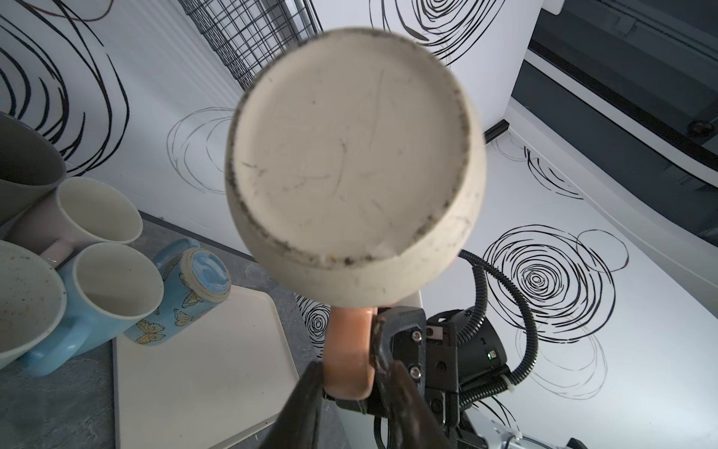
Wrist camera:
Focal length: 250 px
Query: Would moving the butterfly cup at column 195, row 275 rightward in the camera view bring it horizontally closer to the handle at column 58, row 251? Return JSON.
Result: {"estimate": "no"}
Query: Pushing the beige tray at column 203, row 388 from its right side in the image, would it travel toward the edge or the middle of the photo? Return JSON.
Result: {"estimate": "the edge"}
